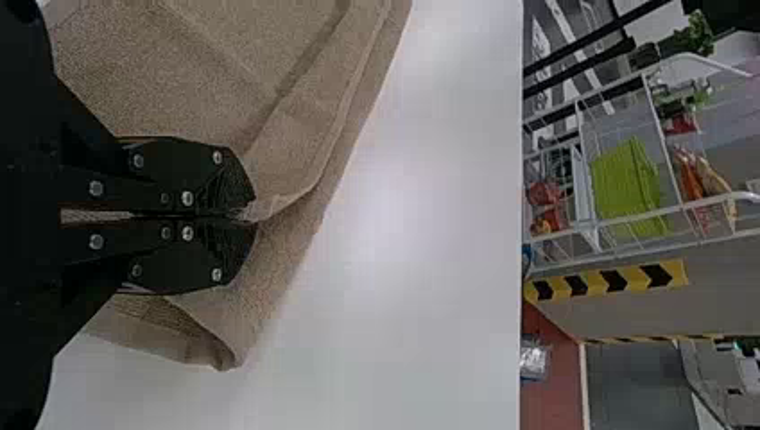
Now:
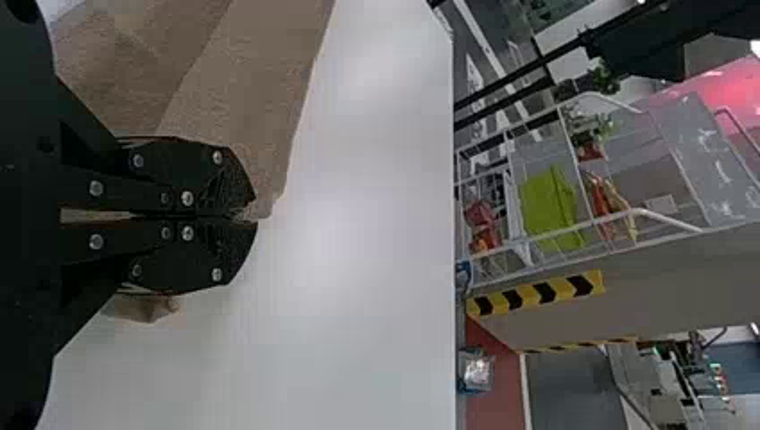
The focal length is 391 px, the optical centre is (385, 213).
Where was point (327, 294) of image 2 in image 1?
[369, 299]
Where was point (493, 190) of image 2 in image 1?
[559, 167]
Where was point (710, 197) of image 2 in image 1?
out of view
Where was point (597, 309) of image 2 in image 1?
[679, 303]
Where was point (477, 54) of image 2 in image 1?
[545, 17]
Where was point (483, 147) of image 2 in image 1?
[549, 120]
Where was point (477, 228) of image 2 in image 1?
[540, 208]
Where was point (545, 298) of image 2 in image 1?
[614, 287]
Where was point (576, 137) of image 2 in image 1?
[663, 107]
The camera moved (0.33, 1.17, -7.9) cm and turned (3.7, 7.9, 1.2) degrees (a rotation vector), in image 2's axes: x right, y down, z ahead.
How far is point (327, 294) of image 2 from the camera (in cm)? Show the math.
Same point in image 1: (369, 299)
Lens distortion: small
Without the rotation = (369, 299) rotated by (-3.7, -7.9, -1.2) degrees = (316, 328)
Disparity in y = 328 - 294 = 34 px
Pixels from centre = 328 - 213 = 115 px
Depth = (focal length × move down - pixels from centre × move ahead) / disparity = (391 × 1.17 - 115 × (-7.9)) / 34 = (457.47 - (-908.5)) / 34 = 1365.97 / 34 = 40.2 cm
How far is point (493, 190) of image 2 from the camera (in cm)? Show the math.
Same point in image 1: (559, 167)
Lens distortion: small
Without the rotation = (559, 167) rotated by (-3.7, -7.9, -1.2) degrees = (496, 191)
Disparity in x = 496 - 493 = 3 px, too small to triangulate
Depth by eye ≈ 243.9 cm
